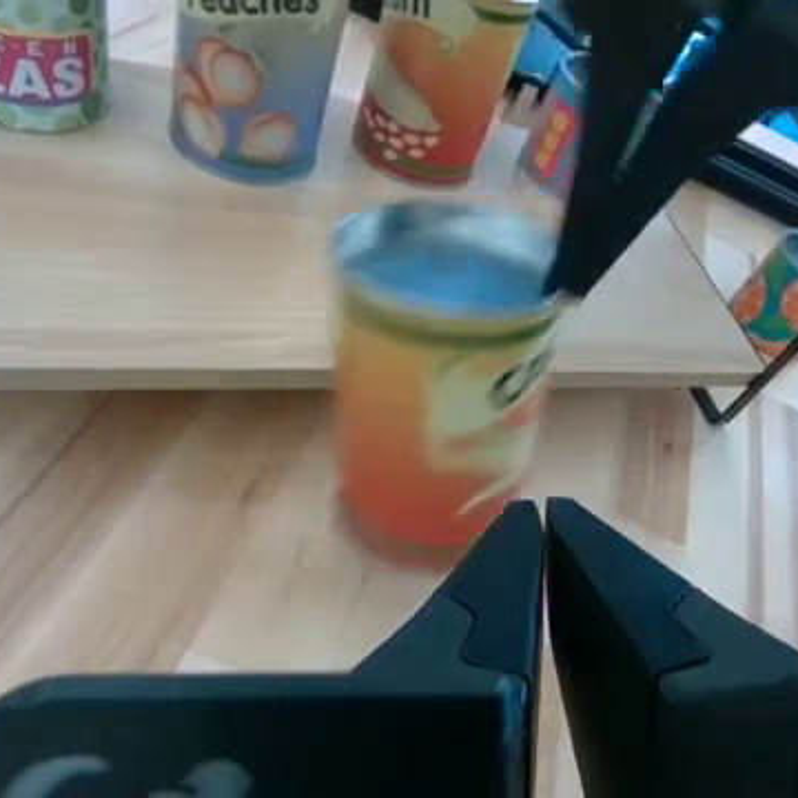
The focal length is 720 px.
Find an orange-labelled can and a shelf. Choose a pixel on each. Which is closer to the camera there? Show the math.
Orange-labelled can: at (440, 380), depth ≈ 19.2 cm
Shelf: at (91, 264), depth ≈ 26.6 cm
Depths: 19.2 < 26.6
Answer: orange-labelled can
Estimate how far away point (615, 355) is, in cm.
34.0
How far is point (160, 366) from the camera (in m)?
0.249
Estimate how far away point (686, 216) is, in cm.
54.8
